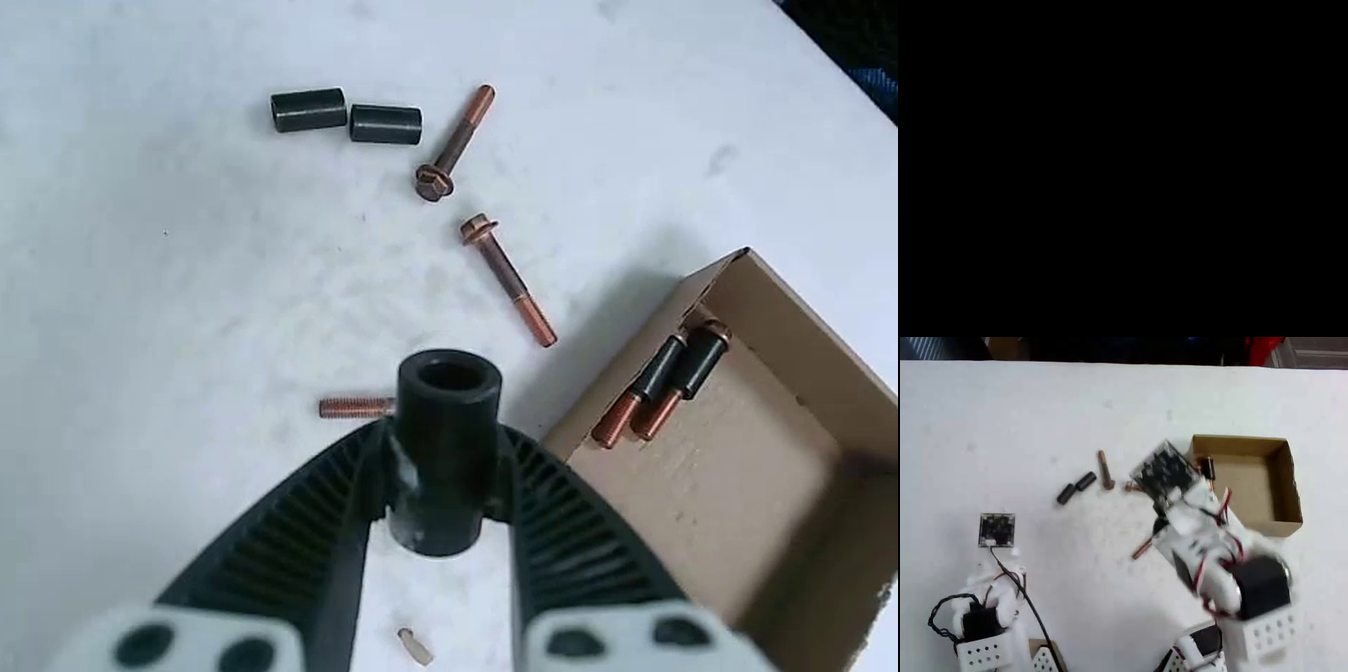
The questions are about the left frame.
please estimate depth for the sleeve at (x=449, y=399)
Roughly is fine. Its depth is about 11 centimeters.
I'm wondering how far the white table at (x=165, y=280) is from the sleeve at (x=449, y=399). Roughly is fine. That's roughly 22 centimeters.
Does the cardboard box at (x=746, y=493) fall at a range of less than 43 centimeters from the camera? Yes
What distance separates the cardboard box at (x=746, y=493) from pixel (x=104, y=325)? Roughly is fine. I'd say 31 centimeters.
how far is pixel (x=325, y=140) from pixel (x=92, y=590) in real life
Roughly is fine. Straight line: 22 centimeters.
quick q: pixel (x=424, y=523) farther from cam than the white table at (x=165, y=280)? No
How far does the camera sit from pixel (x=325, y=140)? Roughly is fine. 31 centimeters or so.
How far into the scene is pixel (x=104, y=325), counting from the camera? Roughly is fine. 28 centimeters, roughly.
